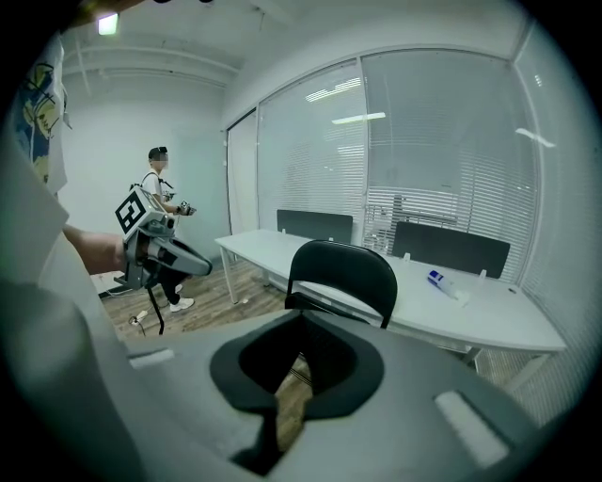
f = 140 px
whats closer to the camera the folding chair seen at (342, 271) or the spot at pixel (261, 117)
The folding chair seen at (342, 271)
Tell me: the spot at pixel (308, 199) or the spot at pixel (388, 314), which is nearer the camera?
The spot at pixel (388, 314)
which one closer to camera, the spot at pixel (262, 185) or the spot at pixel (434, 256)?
The spot at pixel (434, 256)
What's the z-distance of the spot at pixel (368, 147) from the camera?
827 millimetres
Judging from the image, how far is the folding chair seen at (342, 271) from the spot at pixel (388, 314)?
217 millimetres
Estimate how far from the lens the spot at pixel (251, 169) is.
1646 millimetres
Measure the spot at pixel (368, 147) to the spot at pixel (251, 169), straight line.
1398 millimetres
